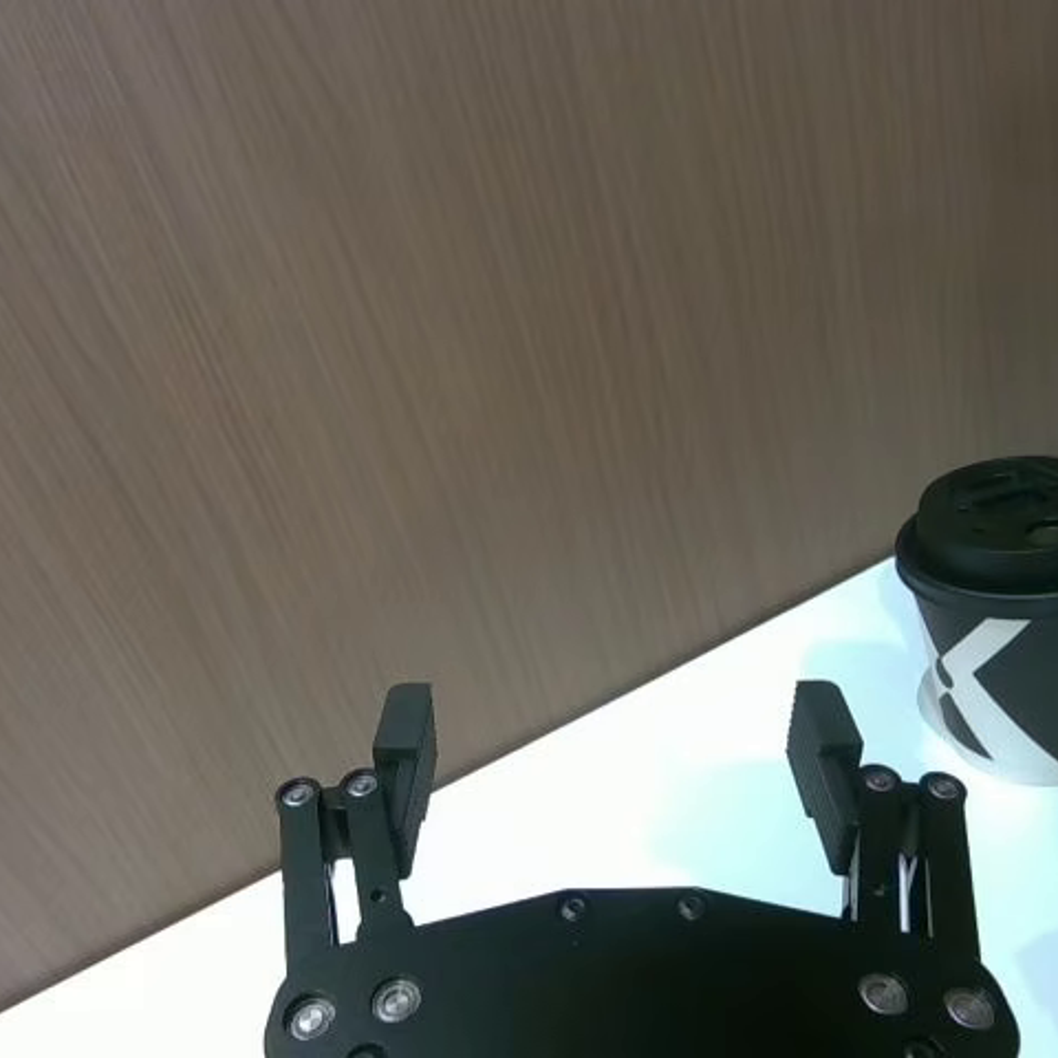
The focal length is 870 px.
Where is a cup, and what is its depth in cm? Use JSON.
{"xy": [1041, 673], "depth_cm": 30.1}
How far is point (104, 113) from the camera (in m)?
0.295
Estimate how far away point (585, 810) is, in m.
0.392
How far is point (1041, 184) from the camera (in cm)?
47.9
